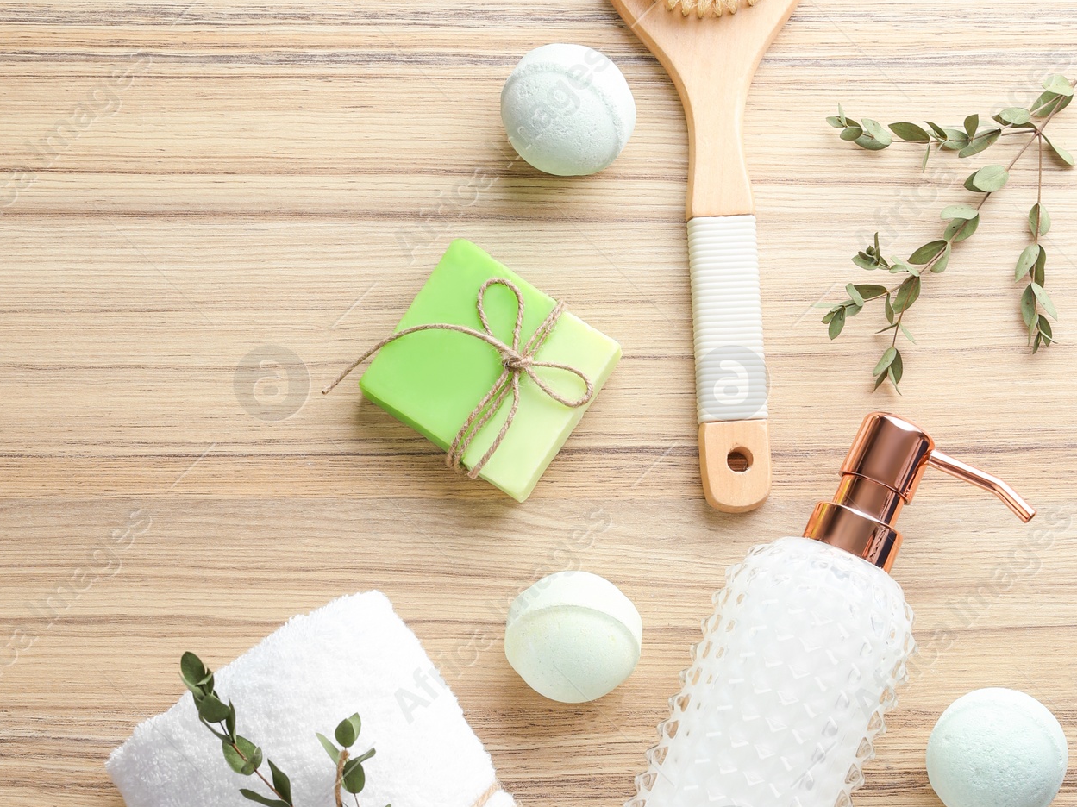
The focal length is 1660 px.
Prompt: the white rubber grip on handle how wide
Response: 24 mm

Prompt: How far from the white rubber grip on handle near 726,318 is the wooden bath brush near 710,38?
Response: 104 mm

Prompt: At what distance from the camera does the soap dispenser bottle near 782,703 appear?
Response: 553 mm

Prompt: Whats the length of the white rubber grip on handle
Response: 73 mm

